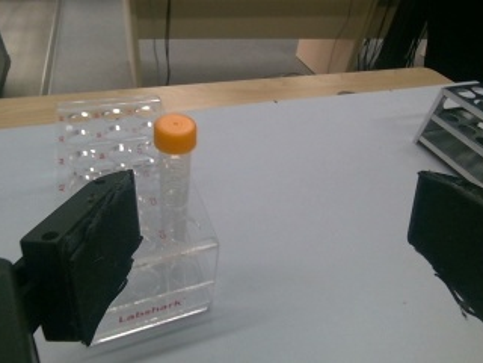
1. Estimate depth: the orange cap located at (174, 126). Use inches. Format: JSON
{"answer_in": 6.2}
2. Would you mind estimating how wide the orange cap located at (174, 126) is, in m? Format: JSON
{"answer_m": 0.019}
